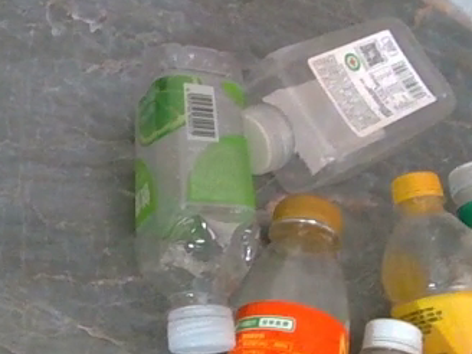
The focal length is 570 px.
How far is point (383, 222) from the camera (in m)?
0.39
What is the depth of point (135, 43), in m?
0.37
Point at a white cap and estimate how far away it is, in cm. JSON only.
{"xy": [200, 330], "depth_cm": 26.2}
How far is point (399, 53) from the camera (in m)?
0.39
